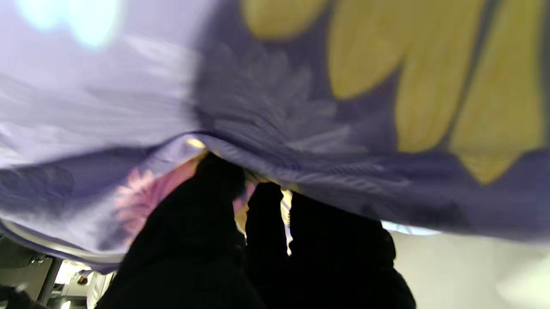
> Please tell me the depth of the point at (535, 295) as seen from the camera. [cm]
41.2 cm
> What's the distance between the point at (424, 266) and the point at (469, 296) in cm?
8.7 cm
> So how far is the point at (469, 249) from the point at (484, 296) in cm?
8.7 cm
